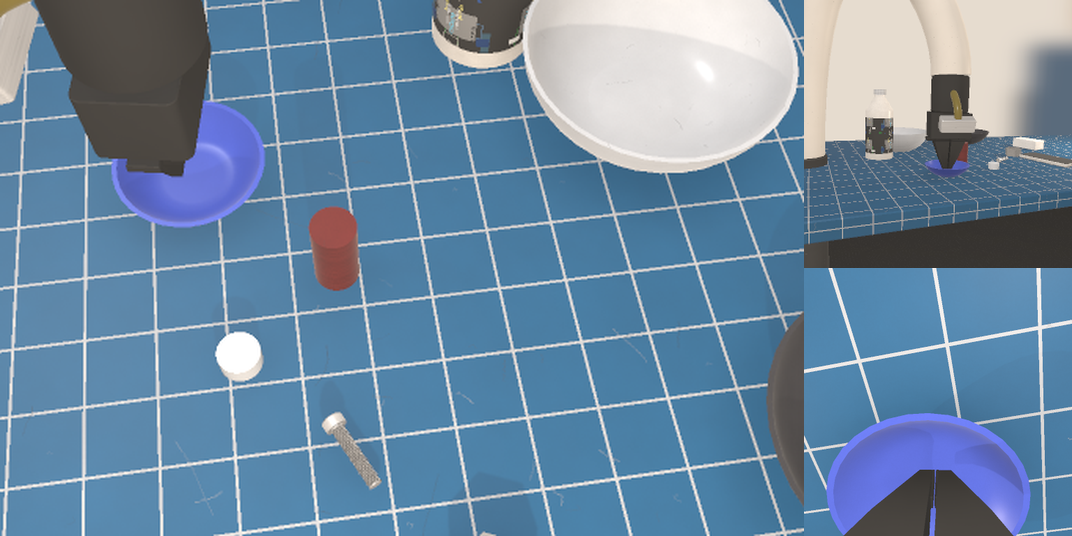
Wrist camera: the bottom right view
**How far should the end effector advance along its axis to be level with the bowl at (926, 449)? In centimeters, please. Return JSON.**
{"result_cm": 0.6}

